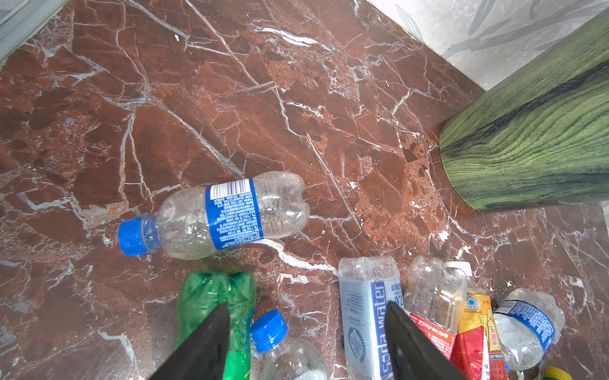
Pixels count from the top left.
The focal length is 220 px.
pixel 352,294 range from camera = 231 mm
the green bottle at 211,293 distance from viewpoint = 169 mm
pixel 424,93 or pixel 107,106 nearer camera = pixel 107,106
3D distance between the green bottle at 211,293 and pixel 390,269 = 173 mm
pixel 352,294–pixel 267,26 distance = 357 mm
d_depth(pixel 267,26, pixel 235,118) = 54 mm
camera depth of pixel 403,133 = 373 mm
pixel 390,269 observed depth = 230 mm
